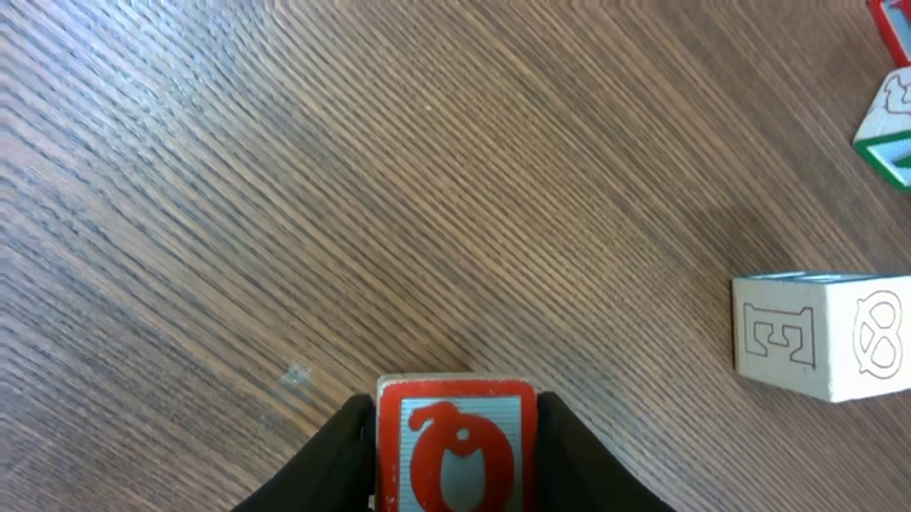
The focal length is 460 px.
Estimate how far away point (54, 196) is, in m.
0.10
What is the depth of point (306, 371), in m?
0.11
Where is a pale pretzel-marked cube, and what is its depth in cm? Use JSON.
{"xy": [820, 322], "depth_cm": 11.7}
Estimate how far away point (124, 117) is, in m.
0.10
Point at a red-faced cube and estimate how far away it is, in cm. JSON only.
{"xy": [457, 418], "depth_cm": 8.0}
